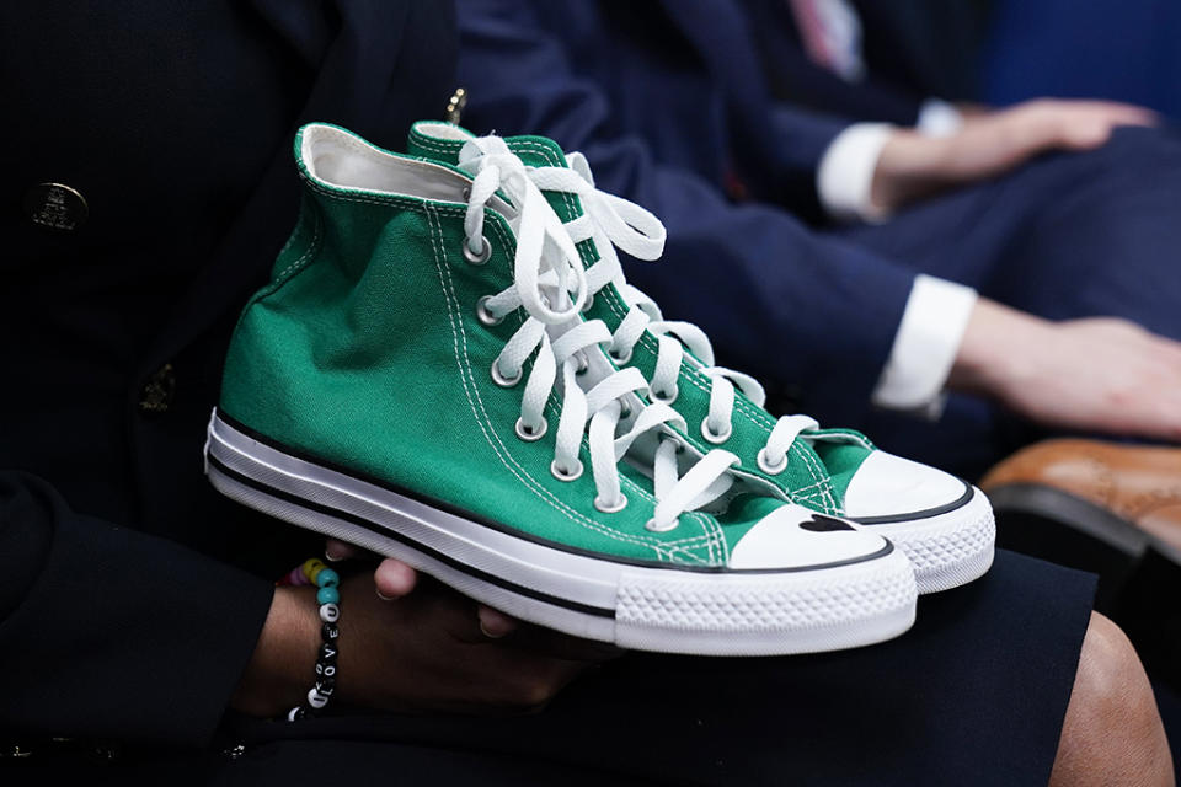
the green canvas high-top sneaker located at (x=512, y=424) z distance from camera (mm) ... 624
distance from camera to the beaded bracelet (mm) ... 634
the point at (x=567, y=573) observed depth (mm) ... 587
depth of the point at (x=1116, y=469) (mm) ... 770
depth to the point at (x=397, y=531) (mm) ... 621
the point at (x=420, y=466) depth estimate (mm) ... 614
